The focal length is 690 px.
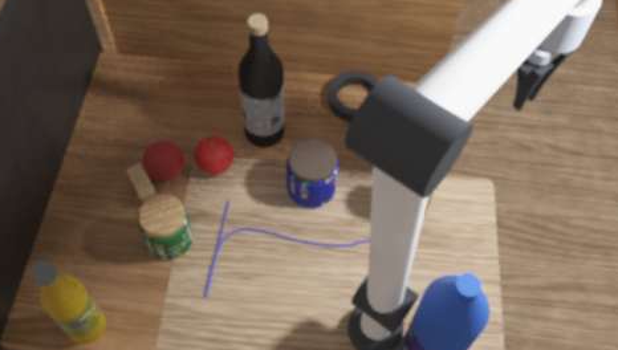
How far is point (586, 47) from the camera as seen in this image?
94.35 inches

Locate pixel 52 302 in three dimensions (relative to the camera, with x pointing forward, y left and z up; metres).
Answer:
(0.960, 0.356, -0.177)

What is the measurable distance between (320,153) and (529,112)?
130.5 centimetres

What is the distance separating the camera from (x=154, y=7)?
140.0 centimetres

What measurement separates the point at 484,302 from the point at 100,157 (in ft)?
2.459

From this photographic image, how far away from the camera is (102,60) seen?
1.385m

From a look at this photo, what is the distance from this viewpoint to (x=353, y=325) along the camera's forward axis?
108.5 centimetres

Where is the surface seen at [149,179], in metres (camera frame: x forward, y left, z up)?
(1.208, 0.280, -0.008)

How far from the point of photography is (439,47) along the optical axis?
140.9 centimetres

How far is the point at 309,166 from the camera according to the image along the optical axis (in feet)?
3.776

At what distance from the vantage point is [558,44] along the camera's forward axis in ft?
2.877

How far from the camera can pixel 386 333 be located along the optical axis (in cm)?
105.6

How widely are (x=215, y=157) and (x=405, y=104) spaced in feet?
2.441

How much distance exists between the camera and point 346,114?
1303mm

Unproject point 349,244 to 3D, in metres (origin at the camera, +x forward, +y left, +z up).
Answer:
(1.188, -0.069, -0.119)

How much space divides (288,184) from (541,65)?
475 millimetres
